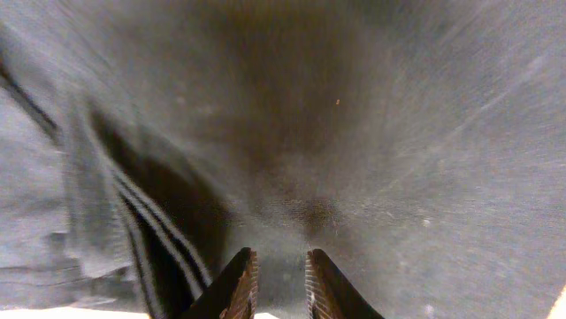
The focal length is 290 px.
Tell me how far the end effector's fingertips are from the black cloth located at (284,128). About 4.6 cm from the black cloth located at (284,128).
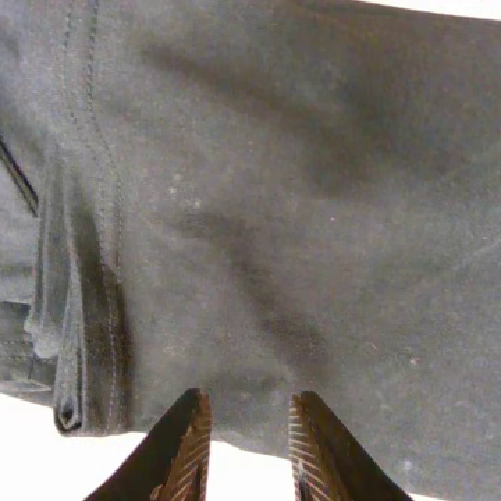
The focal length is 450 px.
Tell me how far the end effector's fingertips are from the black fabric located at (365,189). About 8.3 cm from the black fabric located at (365,189).
